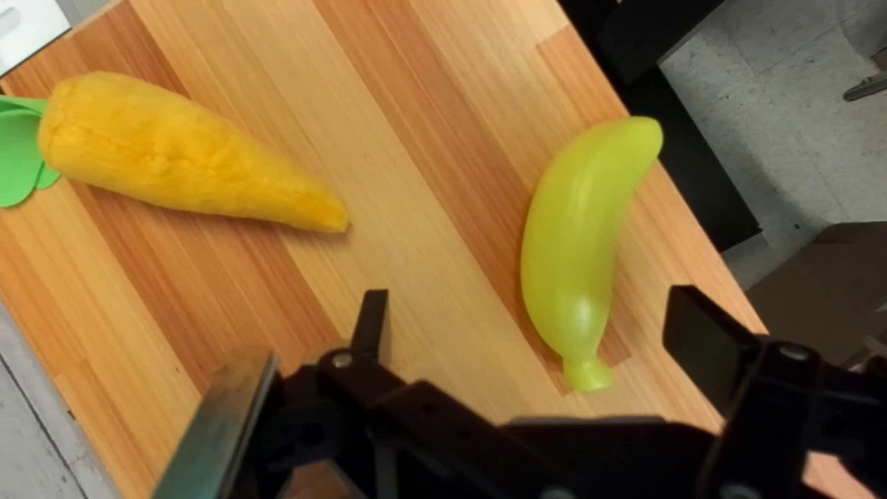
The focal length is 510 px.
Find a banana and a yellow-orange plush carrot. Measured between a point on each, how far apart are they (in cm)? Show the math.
Banana: pixel (578, 235), depth: about 19.3 cm
Yellow-orange plush carrot: pixel (188, 152), depth: about 18.2 cm
Difference across the image: about 14.6 cm
Depth difference = 19.3 - 18.2 = 1.1 cm
Straight-line distance = sqrt(difference across the image^2 + depth difference^2) = sqrt(14.6^2 + 1.1^2) = 14.6 cm
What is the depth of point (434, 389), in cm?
9.6
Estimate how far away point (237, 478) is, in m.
0.081
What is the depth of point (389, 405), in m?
0.091
